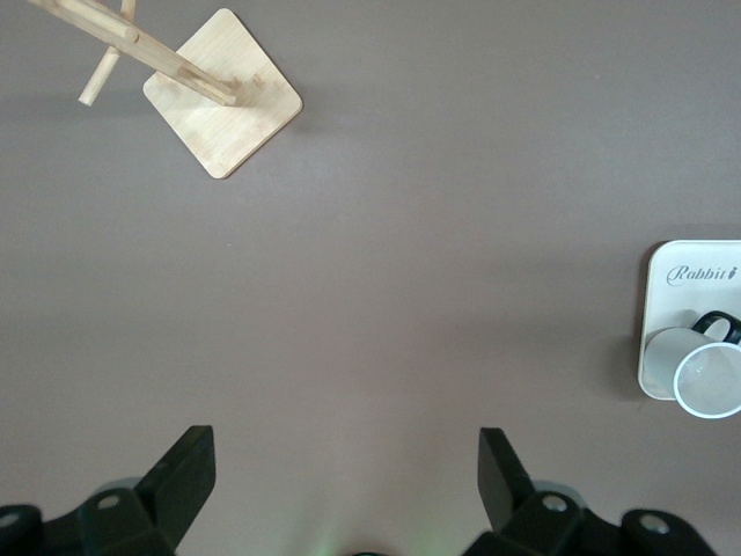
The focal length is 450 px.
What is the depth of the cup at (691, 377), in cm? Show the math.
Actual span ≈ 11.4 cm
Edge pixels: (691, 327), (691, 414)
Apparent span = 414 − 327 = 87 px
Distance = focal length × actual span ÷ apparent span = 450 × 11.4 ÷ 87 = 59.0 cm
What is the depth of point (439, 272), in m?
0.619
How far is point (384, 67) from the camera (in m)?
0.579
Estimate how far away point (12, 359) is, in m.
0.689
